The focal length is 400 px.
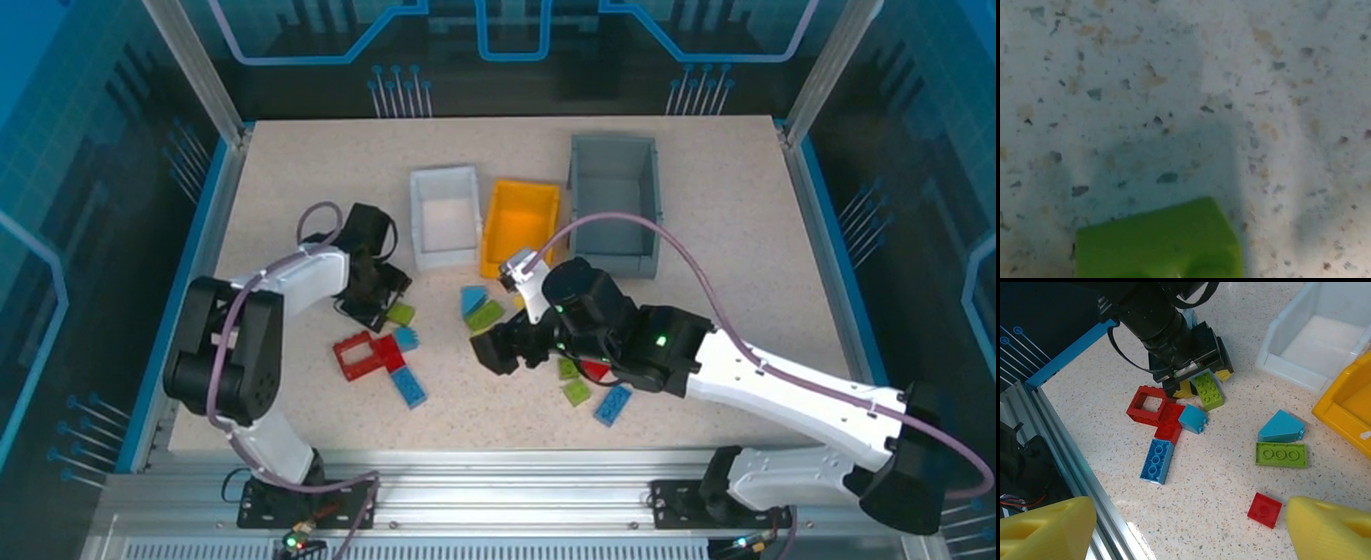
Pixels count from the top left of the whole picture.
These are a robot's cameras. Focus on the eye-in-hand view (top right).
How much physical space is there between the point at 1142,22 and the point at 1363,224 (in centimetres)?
7.6

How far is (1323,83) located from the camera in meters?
0.088

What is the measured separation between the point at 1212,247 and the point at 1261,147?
27 mm

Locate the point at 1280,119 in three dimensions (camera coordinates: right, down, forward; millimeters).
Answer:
(21, -4, 89)

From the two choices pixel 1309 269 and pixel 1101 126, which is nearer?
pixel 1101 126

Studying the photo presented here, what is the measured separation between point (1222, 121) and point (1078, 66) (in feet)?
0.101

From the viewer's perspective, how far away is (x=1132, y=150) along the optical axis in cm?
8.4

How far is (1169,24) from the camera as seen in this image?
0.253 ft

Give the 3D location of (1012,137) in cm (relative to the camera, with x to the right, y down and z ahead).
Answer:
(-3.3, 0.0, 7.7)

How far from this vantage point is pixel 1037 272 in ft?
0.289

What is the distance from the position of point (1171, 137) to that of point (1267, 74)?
2.4 cm

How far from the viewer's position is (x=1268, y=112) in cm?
8.8

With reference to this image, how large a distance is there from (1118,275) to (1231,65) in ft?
0.151

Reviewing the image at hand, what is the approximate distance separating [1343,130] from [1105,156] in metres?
0.054

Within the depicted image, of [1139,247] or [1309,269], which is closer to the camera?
[1139,247]

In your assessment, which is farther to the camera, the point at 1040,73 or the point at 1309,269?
the point at 1309,269

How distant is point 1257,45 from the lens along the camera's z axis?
0.082 meters

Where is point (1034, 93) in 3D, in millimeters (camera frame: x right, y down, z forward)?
(-28, -8, 76)

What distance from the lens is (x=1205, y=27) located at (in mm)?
79

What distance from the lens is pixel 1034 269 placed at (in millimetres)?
88

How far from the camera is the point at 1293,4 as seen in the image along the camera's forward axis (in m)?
0.081
